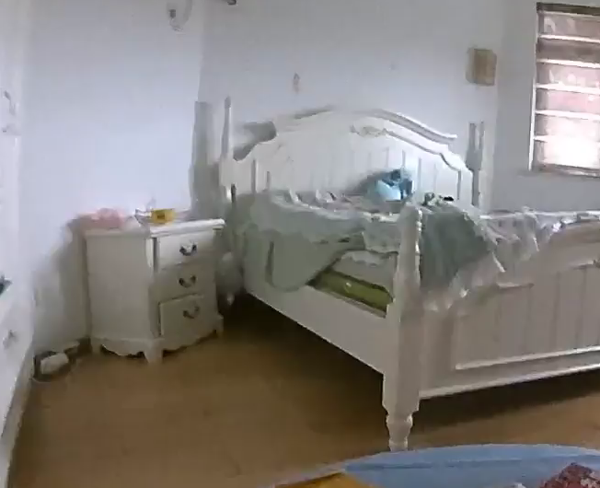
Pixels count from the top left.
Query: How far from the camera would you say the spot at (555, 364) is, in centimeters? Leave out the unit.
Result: 182.7
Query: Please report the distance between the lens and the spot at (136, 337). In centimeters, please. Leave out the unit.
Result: 251.5
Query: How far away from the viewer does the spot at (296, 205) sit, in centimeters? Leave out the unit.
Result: 292.3
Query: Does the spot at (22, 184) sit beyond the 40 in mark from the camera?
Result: yep
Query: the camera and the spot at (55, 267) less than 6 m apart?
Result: yep
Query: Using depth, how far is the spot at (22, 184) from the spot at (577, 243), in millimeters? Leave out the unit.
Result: 2253
